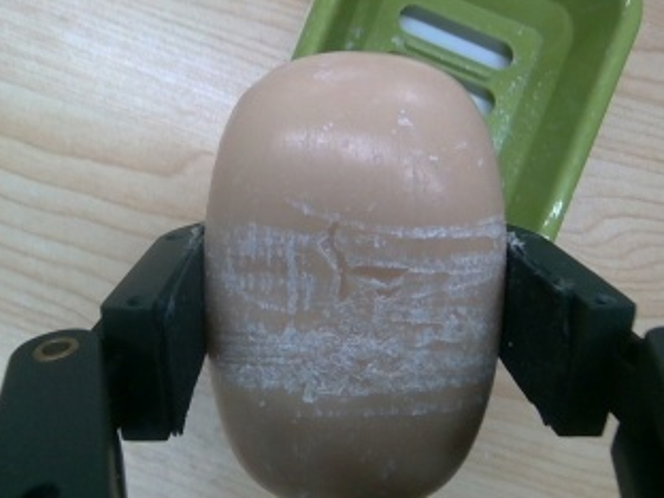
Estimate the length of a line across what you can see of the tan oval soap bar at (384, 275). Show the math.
True span ≈ 5.2 cm
Opposite edges: (207, 275), (503, 275)
Span in the image = 503 - 207 = 296 px
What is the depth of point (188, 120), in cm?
16.8
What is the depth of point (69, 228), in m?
0.17
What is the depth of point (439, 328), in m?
0.08
